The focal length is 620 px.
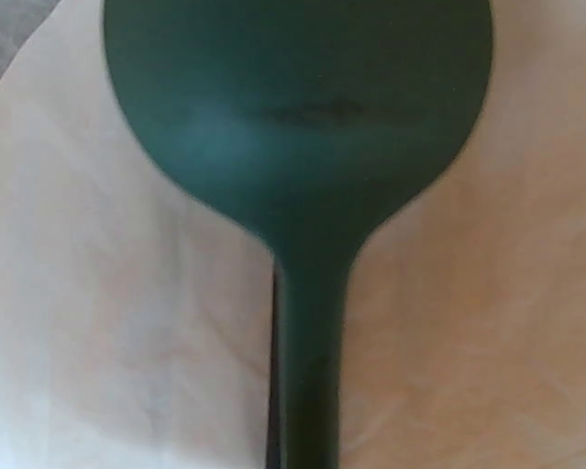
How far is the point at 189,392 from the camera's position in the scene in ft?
0.386

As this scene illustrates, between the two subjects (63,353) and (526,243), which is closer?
(526,243)

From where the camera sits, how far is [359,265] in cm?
10.4

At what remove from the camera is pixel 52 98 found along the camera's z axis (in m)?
0.117

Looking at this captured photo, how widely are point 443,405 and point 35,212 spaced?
0.296ft

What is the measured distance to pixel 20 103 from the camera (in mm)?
120

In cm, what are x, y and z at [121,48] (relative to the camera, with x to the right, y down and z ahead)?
(-2.2, -2.3, 7.3)

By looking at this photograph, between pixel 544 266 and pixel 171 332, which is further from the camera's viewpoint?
pixel 171 332

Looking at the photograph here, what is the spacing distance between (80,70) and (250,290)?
0.181 ft

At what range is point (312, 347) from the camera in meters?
0.079

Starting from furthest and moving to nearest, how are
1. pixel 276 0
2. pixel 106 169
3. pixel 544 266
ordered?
pixel 106 169 > pixel 544 266 > pixel 276 0

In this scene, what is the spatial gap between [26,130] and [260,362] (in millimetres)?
68

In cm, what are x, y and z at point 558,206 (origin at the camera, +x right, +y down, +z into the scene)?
(4.3, -0.4, 9.3)

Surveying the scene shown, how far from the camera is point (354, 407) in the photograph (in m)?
0.108

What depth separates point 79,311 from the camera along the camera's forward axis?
12.3cm

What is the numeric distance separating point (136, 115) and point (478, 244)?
0.057m

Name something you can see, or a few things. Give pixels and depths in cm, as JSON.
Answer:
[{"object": "napkin", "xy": [530, 314], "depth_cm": 9.6}, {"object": "spoon", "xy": [299, 83], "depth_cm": 7.2}]

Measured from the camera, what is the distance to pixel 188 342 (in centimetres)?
11.6
